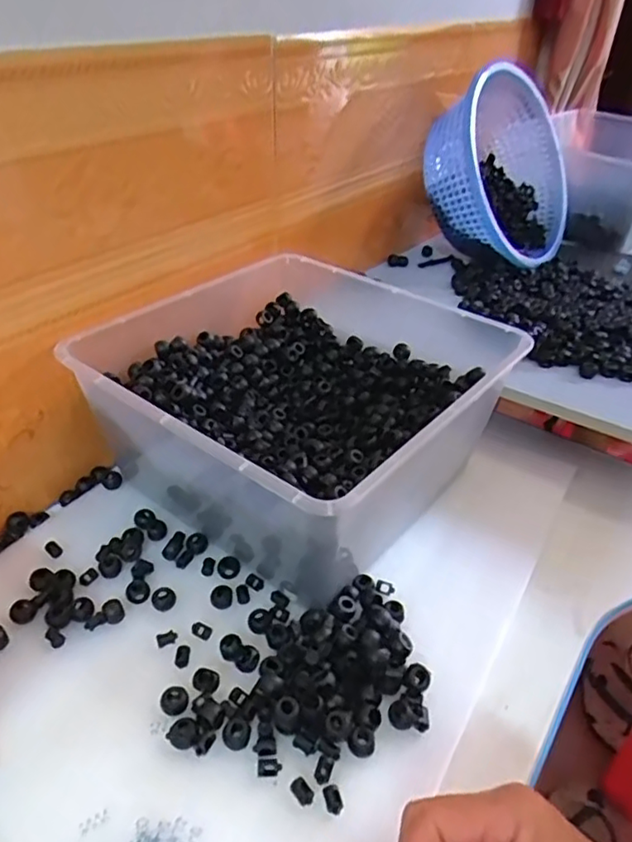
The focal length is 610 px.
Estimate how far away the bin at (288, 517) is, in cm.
55.1
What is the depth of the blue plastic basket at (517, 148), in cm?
90.0
